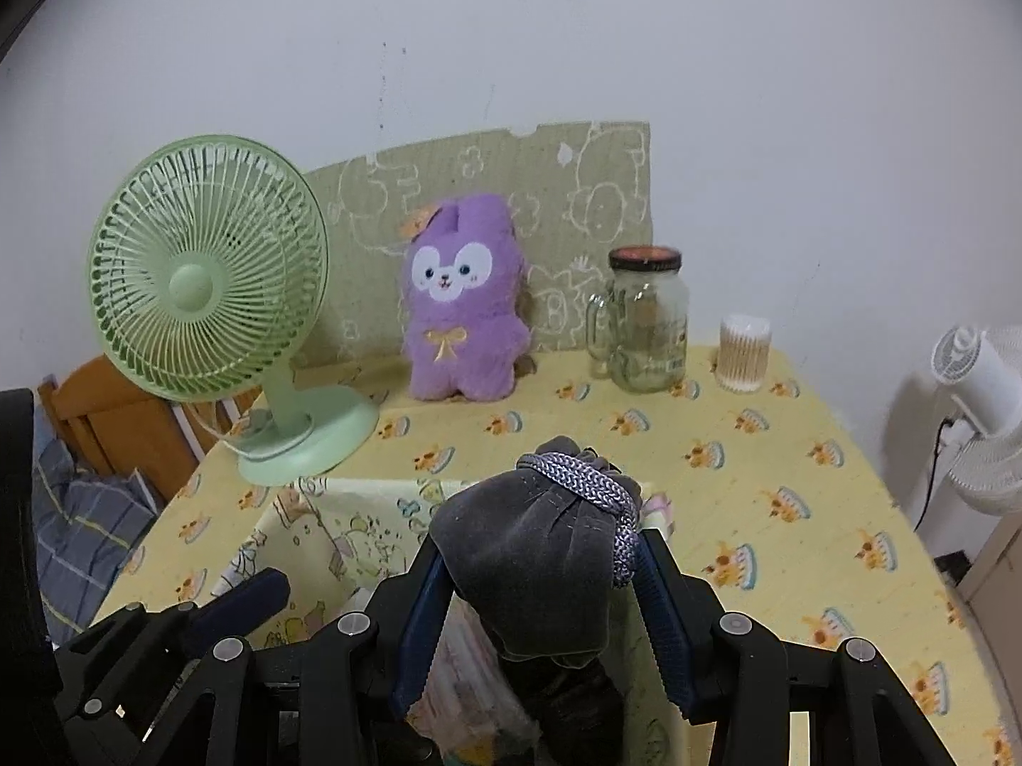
In this image, is the grey cloth located at (x=525, y=549) narrower than 0.02 m? True or false?

False

Of the two, the purple plush and the grey cloth located at (x=525, y=549), which is closest to the camera?

grey cloth

The cartoon-print fabric box — depth, in m? Number only.

0.225

Could you work out the distance between the cartoon-print fabric box located at (x=335, y=536) and the purple plush located at (x=466, y=337), in m? Number only.

0.253

